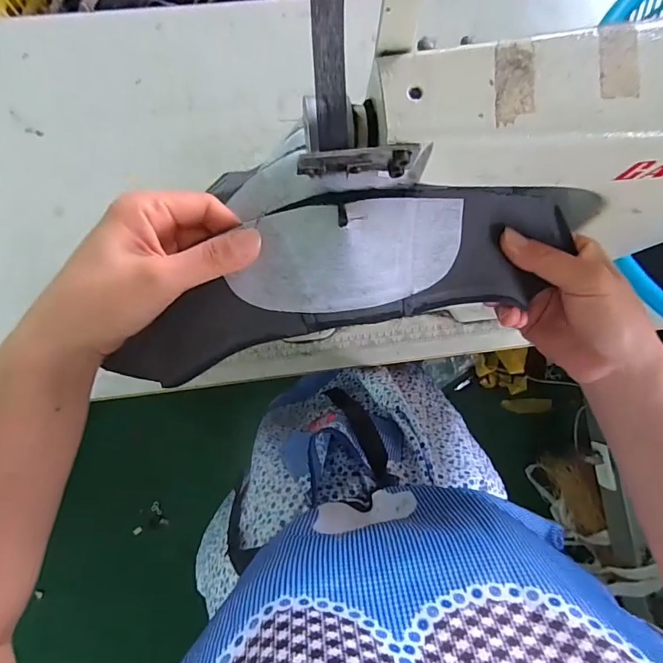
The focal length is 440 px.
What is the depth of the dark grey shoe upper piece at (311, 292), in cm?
26.3
